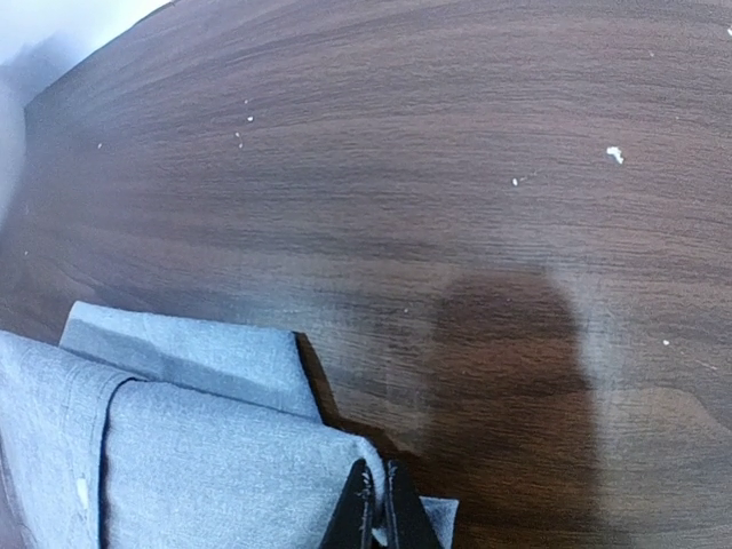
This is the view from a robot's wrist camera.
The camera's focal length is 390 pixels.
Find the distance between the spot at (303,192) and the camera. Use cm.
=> 12.8 cm.
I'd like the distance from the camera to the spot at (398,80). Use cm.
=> 12.6 cm, roughly.
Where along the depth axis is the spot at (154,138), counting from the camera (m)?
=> Approximately 0.176 m.
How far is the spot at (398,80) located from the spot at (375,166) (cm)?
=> That's roughly 3.6 cm.
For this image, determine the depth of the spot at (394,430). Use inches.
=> Roughly 3.9 in.
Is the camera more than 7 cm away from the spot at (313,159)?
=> Yes
